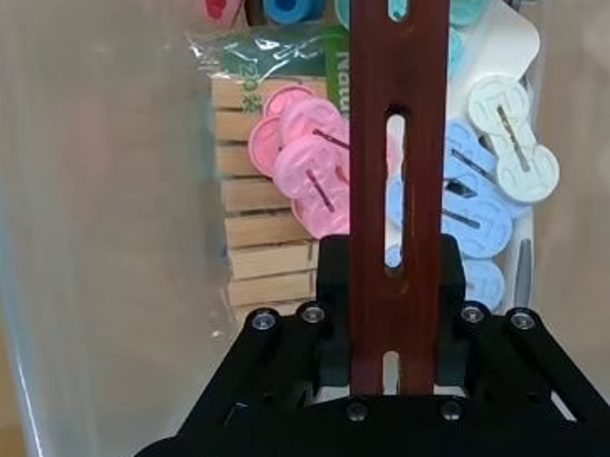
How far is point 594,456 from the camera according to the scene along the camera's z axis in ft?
0.364

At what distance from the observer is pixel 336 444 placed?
11.7 cm

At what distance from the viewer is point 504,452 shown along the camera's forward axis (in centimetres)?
11.3

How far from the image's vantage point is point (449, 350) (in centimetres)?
14.9
